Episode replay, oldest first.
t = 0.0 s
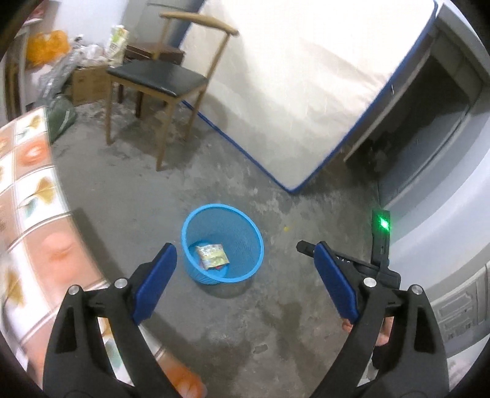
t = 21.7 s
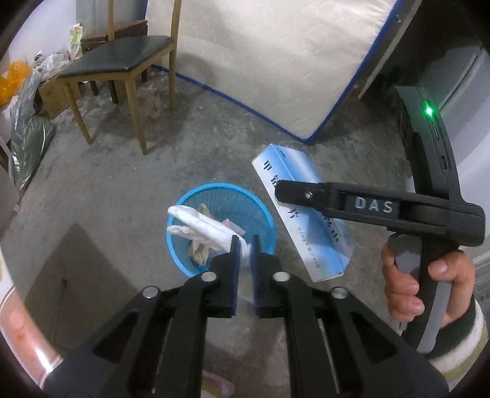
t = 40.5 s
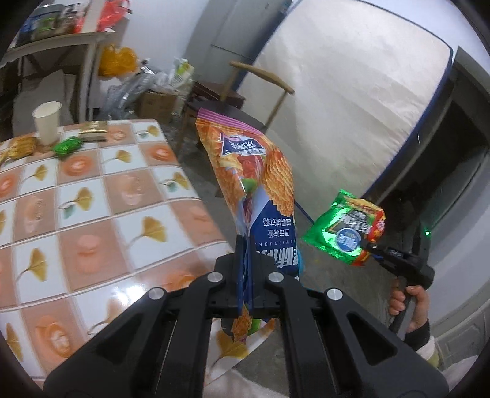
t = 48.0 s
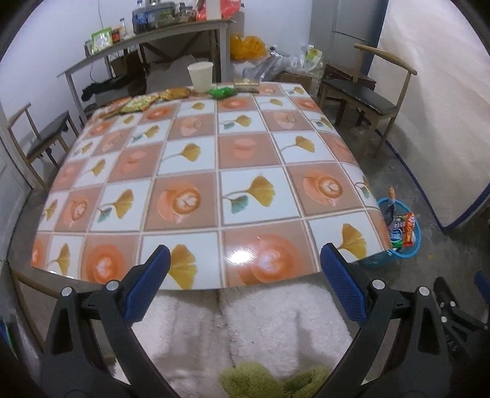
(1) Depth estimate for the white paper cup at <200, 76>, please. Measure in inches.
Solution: 17.3
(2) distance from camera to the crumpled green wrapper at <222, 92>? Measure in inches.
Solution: 17.0
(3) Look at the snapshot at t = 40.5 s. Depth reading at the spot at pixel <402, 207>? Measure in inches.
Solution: 126.3
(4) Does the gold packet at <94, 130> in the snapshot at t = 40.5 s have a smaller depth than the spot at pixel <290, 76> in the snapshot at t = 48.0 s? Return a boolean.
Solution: true
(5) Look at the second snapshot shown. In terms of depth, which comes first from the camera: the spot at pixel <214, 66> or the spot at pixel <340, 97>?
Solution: spot at pixel <340, 97>
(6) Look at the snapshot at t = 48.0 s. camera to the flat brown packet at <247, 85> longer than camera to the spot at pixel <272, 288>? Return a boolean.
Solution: true
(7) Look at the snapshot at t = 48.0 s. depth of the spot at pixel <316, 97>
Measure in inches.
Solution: 62.7
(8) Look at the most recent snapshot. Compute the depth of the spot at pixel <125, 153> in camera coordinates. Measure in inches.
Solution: 12.1
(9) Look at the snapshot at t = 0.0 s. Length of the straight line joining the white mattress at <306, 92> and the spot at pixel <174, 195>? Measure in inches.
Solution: 34.0
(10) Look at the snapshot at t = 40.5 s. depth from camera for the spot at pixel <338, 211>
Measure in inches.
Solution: 15.7
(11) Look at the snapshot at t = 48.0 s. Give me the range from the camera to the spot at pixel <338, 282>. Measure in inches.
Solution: 3.3
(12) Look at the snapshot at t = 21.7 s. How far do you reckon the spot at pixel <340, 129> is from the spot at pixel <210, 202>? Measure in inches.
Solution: 44.0
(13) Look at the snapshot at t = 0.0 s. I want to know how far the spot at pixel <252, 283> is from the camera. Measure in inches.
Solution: 27.8
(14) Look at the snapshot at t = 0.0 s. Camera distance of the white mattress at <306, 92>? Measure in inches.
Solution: 34.8
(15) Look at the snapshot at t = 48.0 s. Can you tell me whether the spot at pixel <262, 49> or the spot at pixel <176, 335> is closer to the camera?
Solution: spot at pixel <176, 335>
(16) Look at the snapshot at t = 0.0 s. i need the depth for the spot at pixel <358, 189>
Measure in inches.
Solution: 75.8
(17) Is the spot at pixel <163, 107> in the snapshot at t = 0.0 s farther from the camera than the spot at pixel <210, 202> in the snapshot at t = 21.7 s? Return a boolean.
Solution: true
